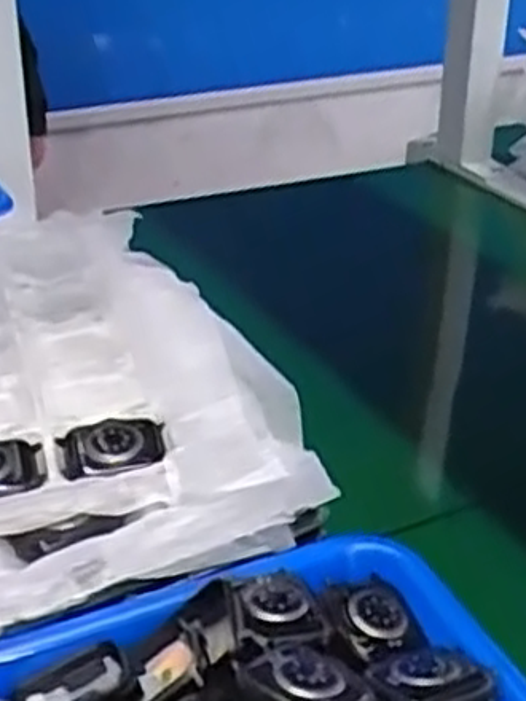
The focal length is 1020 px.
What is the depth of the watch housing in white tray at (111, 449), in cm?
45.9
